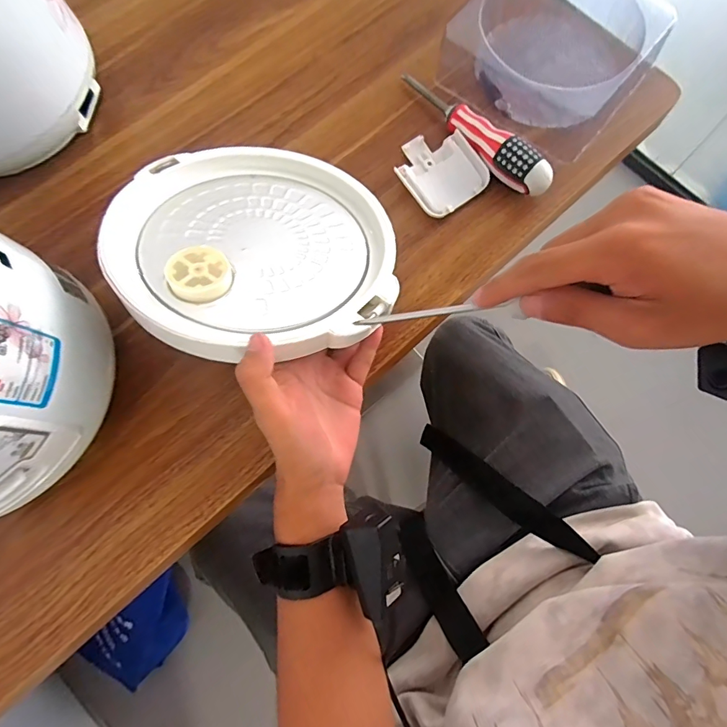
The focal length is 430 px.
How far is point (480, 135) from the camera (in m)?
0.378
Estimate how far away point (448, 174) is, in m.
0.382
